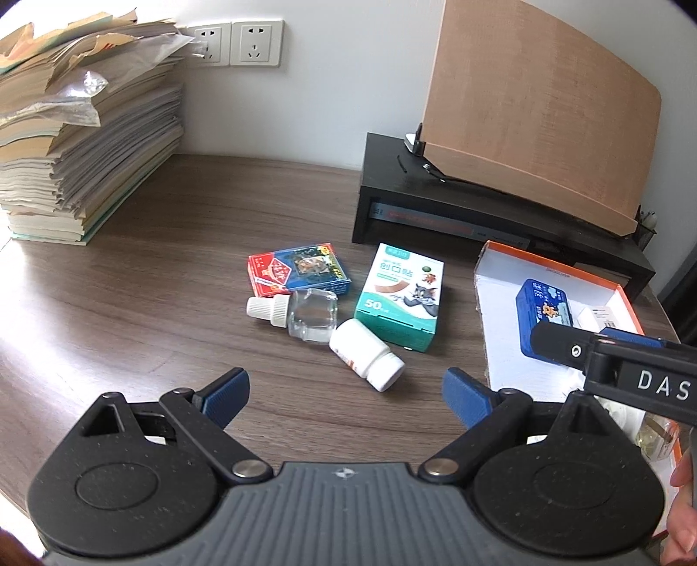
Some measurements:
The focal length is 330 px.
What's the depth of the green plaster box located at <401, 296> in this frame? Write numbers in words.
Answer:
twenty-eight centimetres
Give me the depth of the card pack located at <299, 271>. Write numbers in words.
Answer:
thirty centimetres
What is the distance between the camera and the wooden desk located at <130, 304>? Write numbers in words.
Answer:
twenty-seven centimetres
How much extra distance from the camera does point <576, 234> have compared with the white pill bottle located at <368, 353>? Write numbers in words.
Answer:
eleven centimetres
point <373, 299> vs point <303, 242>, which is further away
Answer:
point <303, 242>
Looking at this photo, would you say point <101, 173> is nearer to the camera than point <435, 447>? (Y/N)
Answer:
N
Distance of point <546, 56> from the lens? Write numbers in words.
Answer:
twenty-seven centimetres
